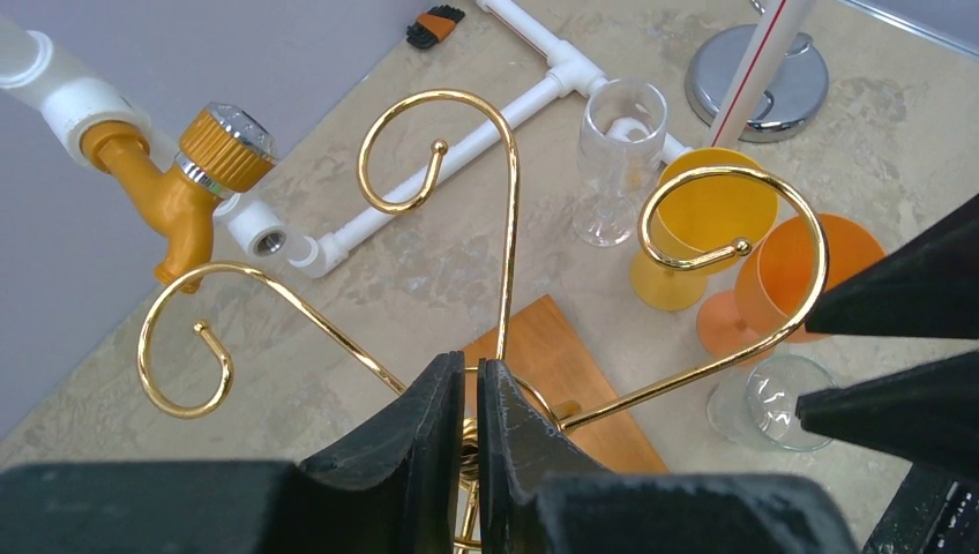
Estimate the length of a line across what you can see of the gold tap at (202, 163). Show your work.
Physical size ≈ 7.3 cm
Endpoints: (133, 203), (262, 129)
Apparent size = √((262 - 133)² + (203 - 129)²) = 149 px
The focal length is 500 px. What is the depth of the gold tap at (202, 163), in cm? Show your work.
Distance = focal length · physical size / apparent size = 500 · 7.3 / 149 = 24.5 cm
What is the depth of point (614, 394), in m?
0.45
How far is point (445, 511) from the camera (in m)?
0.11
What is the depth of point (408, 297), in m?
0.52
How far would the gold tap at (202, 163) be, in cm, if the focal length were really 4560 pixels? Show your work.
Distance = focal length · physical size / apparent size = 4560 · 7.3 / 149 = 223.4 cm
